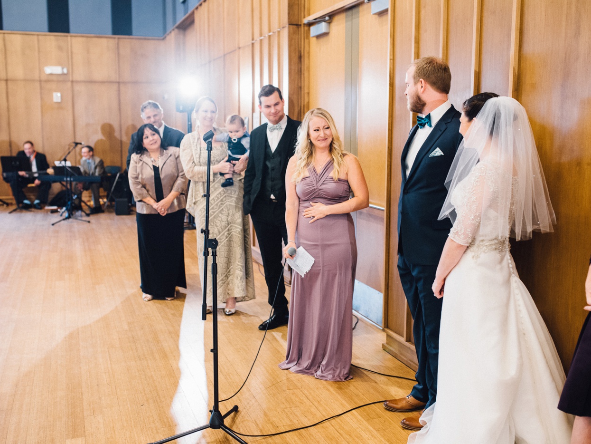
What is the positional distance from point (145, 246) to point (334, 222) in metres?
2.22

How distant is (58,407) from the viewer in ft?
9.83

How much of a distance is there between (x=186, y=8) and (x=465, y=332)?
9.28 metres

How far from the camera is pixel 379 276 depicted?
4.39 meters

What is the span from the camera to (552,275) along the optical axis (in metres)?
2.49

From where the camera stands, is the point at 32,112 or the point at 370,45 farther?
the point at 32,112

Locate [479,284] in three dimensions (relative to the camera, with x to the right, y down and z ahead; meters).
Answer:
(0.79, 0.27, 2.37)

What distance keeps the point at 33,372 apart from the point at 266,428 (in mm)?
1653

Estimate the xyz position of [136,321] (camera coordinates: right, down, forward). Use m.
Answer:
(-1.29, 0.81, 4.45)

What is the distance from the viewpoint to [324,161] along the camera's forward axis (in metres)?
3.39

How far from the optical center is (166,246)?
4937mm

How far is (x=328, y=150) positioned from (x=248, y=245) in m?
1.48

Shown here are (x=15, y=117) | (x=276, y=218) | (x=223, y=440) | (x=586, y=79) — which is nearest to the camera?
(x=586, y=79)

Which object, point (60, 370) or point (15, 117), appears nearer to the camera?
point (60, 370)

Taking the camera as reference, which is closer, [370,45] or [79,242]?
[370,45]

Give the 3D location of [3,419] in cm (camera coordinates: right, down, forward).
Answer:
(-153, 104, 286)

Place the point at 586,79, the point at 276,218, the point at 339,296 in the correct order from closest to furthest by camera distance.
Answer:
1. the point at 586,79
2. the point at 339,296
3. the point at 276,218

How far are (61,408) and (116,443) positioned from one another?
554mm

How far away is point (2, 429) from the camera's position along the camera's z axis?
109 inches

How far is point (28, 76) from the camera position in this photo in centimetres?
1160

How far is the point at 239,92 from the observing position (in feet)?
23.1

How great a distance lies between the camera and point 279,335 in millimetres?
4124

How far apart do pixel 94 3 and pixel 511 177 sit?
1178 cm
